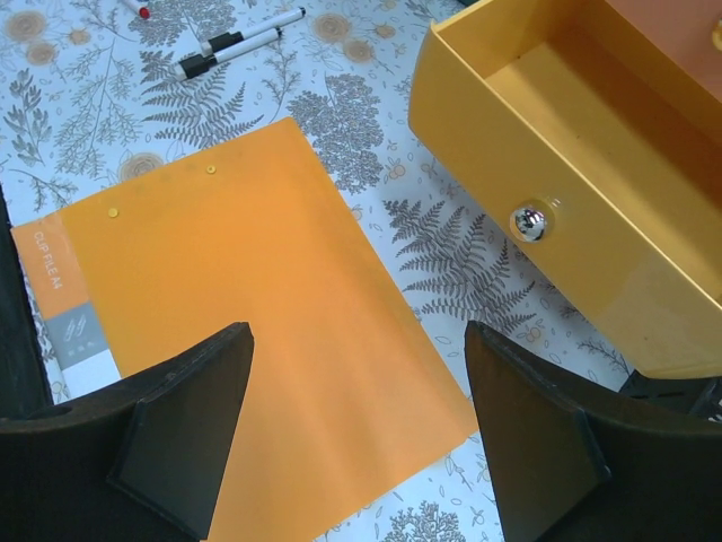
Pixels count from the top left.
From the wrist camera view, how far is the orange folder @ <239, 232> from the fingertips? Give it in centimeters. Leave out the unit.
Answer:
24.4
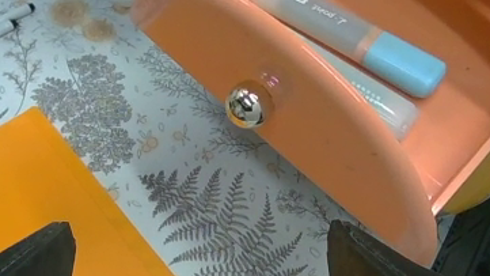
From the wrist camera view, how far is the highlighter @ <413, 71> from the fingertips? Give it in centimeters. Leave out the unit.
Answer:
18.0
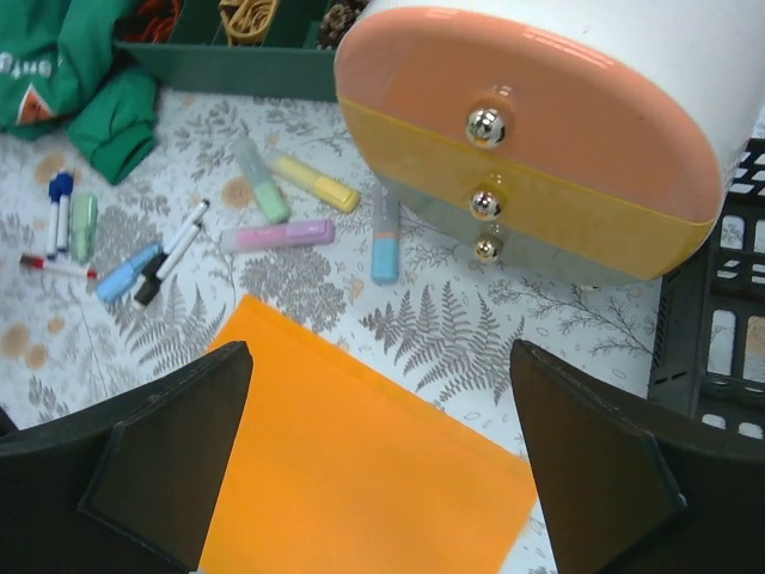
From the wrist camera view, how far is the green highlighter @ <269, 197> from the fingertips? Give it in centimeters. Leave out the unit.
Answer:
36.3
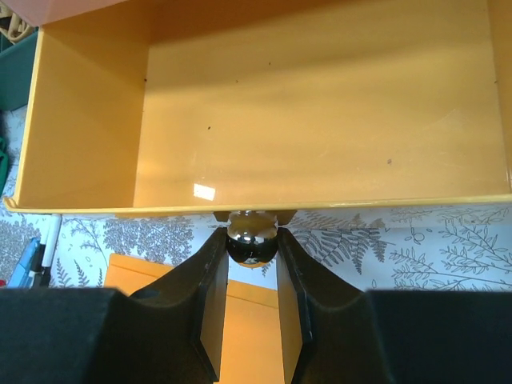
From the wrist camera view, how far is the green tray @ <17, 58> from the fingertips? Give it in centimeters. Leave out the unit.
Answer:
36.5
